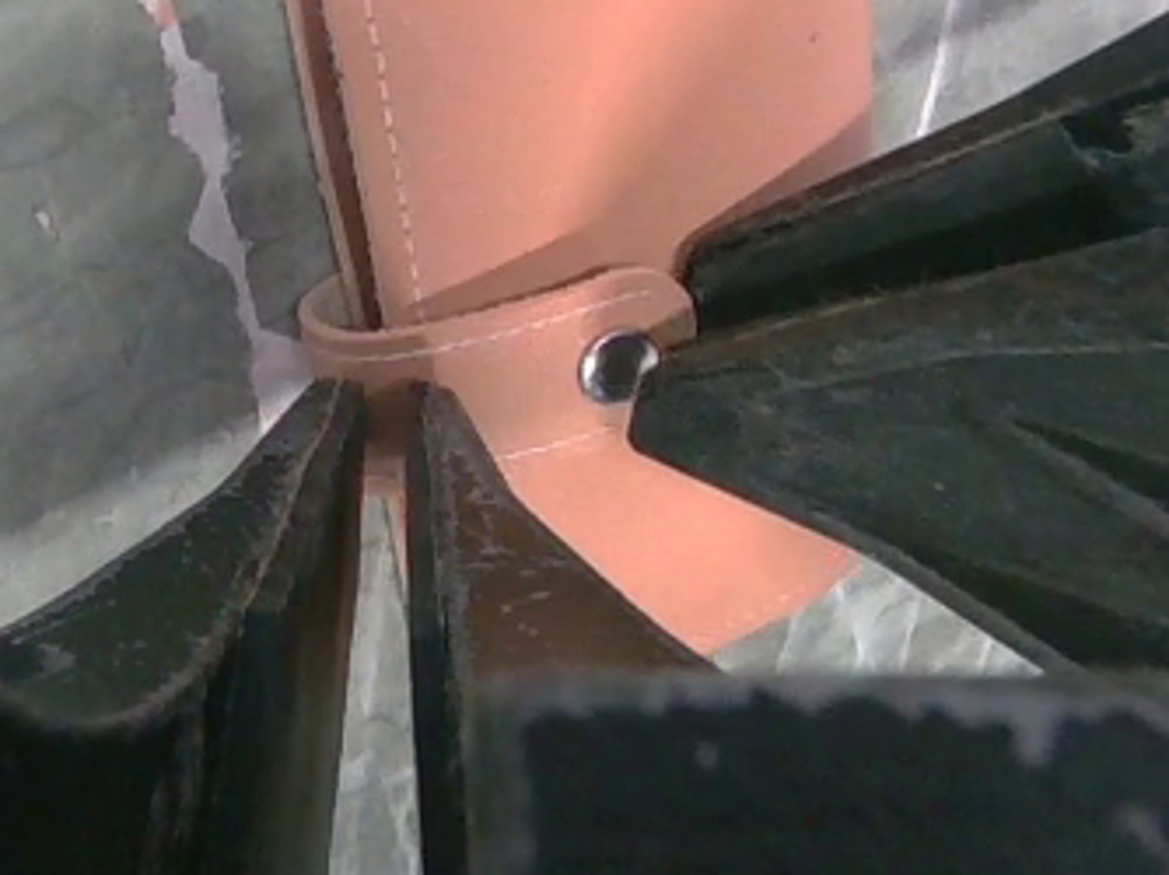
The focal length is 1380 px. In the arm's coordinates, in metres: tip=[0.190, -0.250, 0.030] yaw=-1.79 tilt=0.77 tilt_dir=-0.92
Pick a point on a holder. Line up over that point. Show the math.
Holder: at (600, 68)
Going straight down, the gripper lands at: (425, 406)
Offset right in the image ~ 0.021 m
Offset up in the image ~ 0.036 m
Image right, in the arm's axes = (cos(yaw), sin(yaw)) = (cos(-1.79), sin(-1.79)) = (-0.217, -0.976)
Image up, in the arm's axes = (-sin(yaw), cos(yaw)) = (0.976, -0.217)
Move = offset right * image right + offset up * image up = 0.021 * (-0.217, -0.976) + 0.036 * (0.976, -0.217) = (0.031, -0.028) m
New position = tip + move = (0.190, -0.250) + (0.031, -0.028) = (0.221, -0.278) m
Length of the move = sqrt(0.031**2 + (-0.028)**2) = 0.042 m
Lined up before the move (within 0.02 m)? 0.042 >= 0.02, so no
